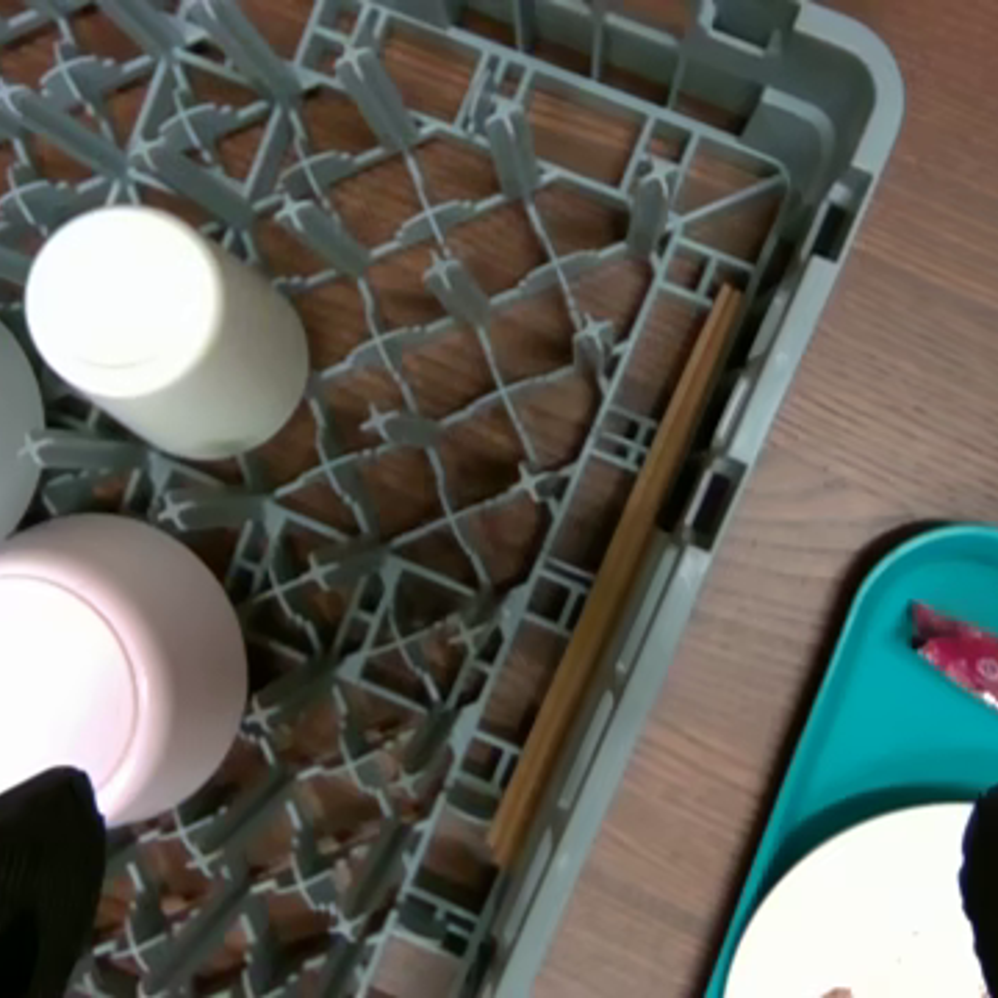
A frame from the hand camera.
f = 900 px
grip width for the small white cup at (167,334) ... 61 mm
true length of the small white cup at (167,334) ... 101 mm
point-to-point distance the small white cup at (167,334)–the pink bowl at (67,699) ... 126 mm
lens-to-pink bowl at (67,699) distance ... 291 mm
